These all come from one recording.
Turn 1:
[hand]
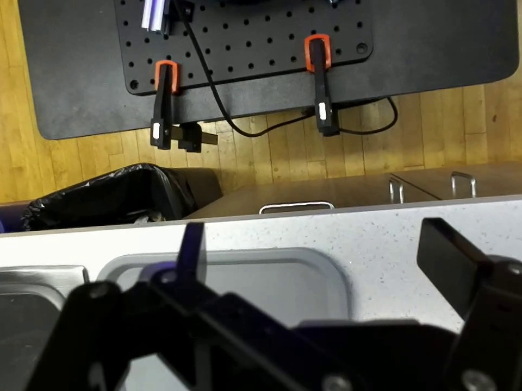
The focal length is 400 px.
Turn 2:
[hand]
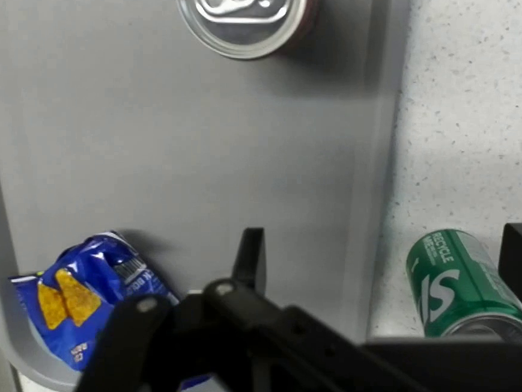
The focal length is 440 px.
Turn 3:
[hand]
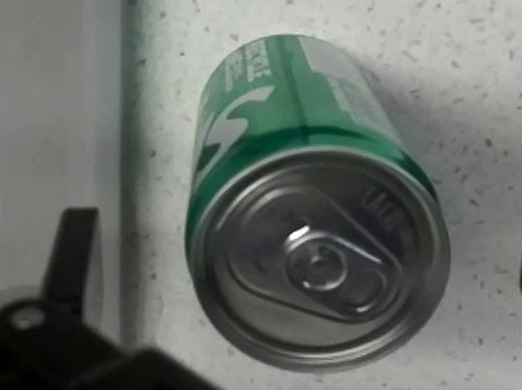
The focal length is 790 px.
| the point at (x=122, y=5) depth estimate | 23.0 centimetres |
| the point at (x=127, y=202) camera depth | 27.3 centimetres |
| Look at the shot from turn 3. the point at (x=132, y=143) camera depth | 26.5 centimetres |
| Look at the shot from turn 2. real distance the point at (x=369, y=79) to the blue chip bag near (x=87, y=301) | 24.6 centimetres |
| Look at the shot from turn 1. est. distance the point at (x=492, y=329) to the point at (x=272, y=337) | 4.5 centimetres |
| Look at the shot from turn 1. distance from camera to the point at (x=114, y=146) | 138.1 centimetres |
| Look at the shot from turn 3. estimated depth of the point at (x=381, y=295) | 16.6 centimetres |
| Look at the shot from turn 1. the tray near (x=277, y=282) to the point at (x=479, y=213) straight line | 22.2 centimetres |
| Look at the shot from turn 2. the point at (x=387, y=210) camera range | 30.9 centimetres |
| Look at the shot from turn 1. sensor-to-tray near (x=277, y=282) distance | 45.8 centimetres |
